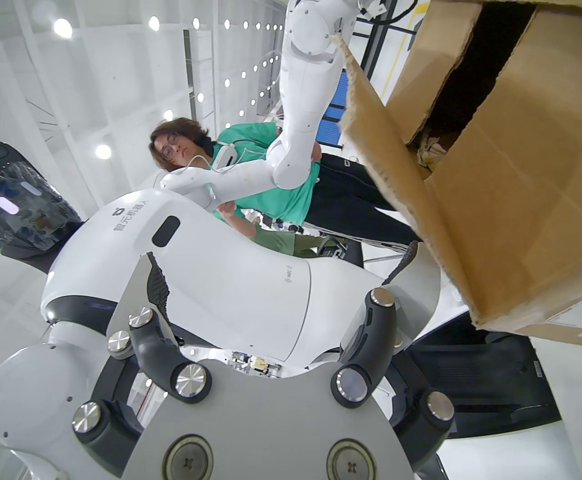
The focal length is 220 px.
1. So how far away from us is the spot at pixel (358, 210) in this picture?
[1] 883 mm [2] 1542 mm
1
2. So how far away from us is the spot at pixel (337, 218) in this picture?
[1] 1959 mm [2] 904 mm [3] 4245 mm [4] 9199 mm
2
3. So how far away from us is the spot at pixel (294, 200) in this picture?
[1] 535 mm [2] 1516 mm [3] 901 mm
3
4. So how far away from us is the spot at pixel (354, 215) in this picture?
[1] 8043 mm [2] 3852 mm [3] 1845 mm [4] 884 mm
4
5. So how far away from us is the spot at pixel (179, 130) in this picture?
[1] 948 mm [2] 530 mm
1
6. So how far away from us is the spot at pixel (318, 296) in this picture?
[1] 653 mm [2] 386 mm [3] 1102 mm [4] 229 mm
2
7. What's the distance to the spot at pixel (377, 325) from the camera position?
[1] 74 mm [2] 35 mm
1
